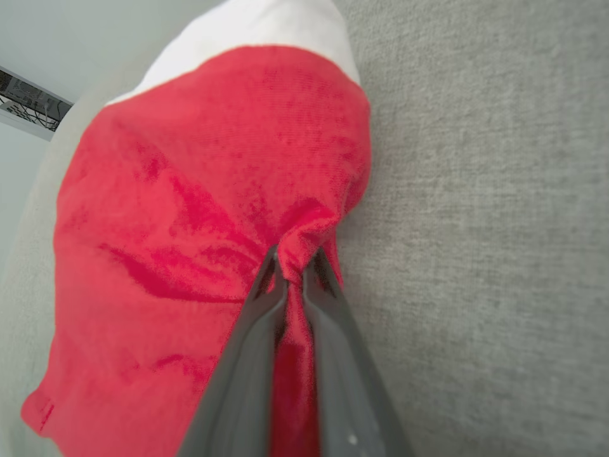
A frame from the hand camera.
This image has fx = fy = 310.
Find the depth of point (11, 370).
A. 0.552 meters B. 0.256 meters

B.

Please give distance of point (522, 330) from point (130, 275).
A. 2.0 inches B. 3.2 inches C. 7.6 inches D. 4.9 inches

D.

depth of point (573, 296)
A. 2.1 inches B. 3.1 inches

B.

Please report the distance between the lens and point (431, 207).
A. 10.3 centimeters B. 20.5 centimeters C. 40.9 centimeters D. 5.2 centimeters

A.

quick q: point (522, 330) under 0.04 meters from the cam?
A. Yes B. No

B.

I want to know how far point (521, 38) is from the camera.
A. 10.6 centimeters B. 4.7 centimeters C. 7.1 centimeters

A.

